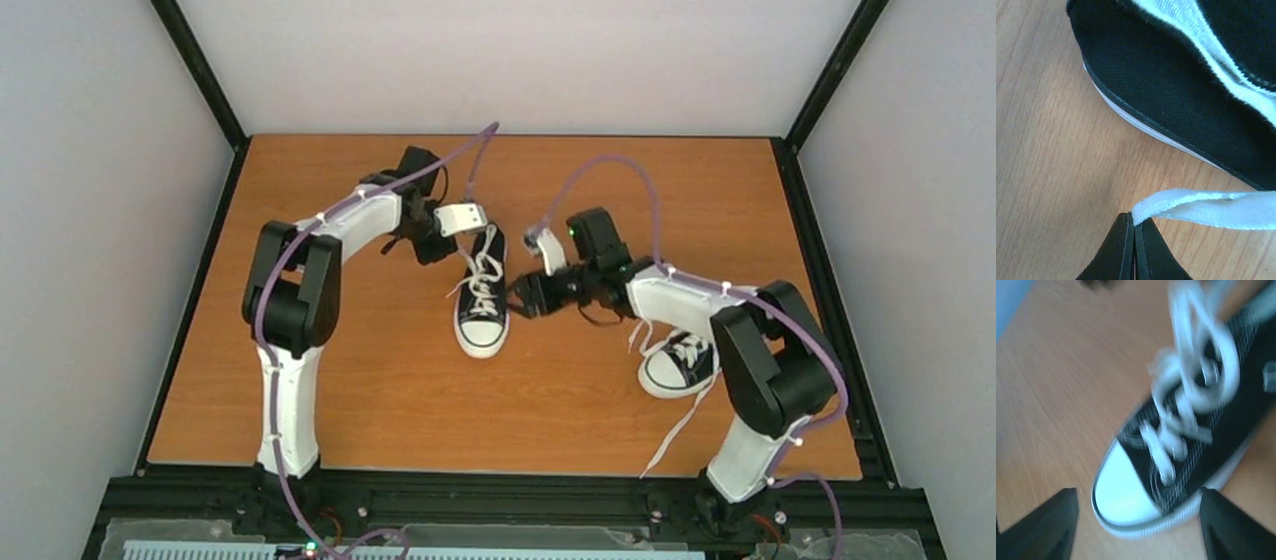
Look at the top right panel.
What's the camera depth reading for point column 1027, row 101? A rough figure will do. I'd say 123 mm.
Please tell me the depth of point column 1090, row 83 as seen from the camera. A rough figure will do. The depth is 119 mm.
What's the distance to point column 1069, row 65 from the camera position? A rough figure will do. It's roughly 120 mm from the lens.
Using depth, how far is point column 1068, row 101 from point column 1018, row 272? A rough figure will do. Looks like 98 mm.
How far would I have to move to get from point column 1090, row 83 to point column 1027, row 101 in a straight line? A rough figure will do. I'd say 36 mm.
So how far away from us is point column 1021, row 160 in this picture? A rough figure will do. About 125 mm from the camera.
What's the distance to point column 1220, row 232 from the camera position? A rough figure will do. Roughly 112 mm.
